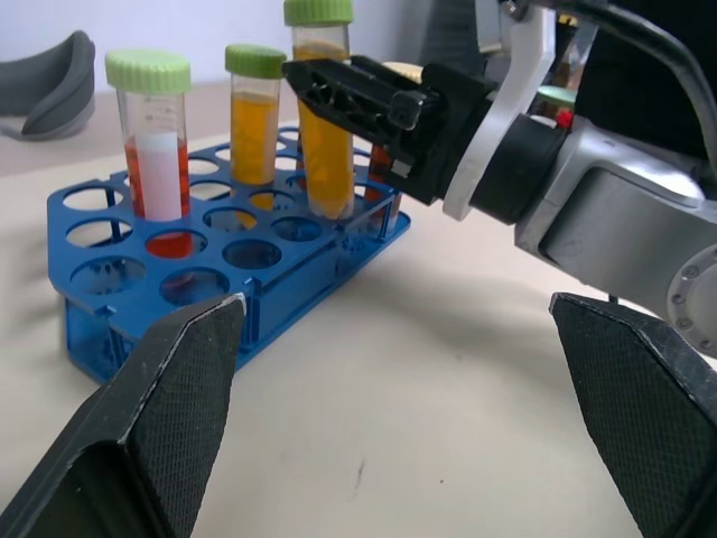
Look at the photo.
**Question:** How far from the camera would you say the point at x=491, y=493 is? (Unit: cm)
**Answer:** 17.1 centimetres

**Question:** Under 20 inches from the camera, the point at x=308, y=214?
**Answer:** yes

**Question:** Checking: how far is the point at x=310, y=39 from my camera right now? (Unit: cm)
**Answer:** 20.4 centimetres

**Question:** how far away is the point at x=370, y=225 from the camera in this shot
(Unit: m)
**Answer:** 0.308 metres

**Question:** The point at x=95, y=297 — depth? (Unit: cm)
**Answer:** 16.6 centimetres

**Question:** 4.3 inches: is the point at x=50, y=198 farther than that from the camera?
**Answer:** yes

